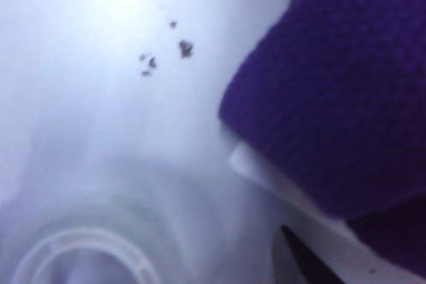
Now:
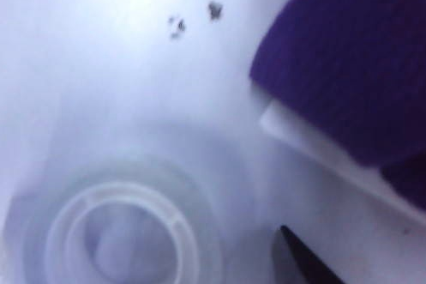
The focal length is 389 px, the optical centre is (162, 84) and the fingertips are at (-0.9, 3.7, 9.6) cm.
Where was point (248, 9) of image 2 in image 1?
[217, 48]
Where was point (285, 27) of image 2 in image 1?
[250, 76]
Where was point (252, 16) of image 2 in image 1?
[221, 57]
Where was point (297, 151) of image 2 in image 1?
[266, 190]
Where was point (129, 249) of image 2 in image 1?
out of view
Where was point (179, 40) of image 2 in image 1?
[150, 77]
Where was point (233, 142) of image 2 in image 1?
[202, 181]
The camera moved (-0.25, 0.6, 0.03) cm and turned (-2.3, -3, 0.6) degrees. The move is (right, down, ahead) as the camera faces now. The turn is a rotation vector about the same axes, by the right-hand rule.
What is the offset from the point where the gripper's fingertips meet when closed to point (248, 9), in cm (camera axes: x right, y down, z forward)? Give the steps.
In image 1: (217, 48)
Lens distortion: small
With the camera's turn undone = (217, 48) rotated by (2.3, 3, -0.6) degrees = (238, 31)
Parallax in y = 31 − 9 = 22 px
Pixels from centre = 31 − 84 = -53 px
Depth = (focal length × move down − pixels from centre × move ahead) / parallax = (389 × 0.6 − (-53) × 0.03) / 22 = (233.4 − (-1.59)) / 22 = 234.99 / 22 = 10.7 cm
Right of the camera = (x − centre x) × depth / focal length = (248 − 162) × 10.7 / 389 = 2.4 cm
Down from the camera = (y − centre y) × depth / focal length = (9 − 84) × 10.7 / 389 = -2.1 cm
Offset = (right, down, depth) − fingertips = (2.4, -2.1, 10.7) − (-0.9, 3.7, 9.6) = (3.3, -5.8, 1.1) cm
Between the fingers? no
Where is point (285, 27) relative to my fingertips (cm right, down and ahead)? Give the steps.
In image 1: (250, 76)
Lens distortion: small
With the camera's turn undone = (250, 76) rotated by (2.3, 3, -0.6) degrees = (272, 59)
Parallax in y = 59 − 27 = 32 px
Pixels from centre = 59 − 84 = -25 px
Depth = (focal length × move down − pixels from centre × move ahead) / parallax = (389 × 0.6 − (-25) × 0.03) / 32 = (233.4 − (-0.75)) / 32 = 234.15 / 32 = 7.3 cm
Right of the camera = (x − centre x) × depth / focal length = (285 − 162) × 7.3 / 389 = 2.3 cm
Down from the camera = (y − centre y) × depth / focal length = (27 − 84) × 7.3 / 389 = -1.1 cm
Offset = (right, down, depth) − fingertips = (2.3, -1.1, 7.3) − (-0.9, 3.7, 9.6) = (3.2, -4.8, -2.3) cm
Between the fingers? no
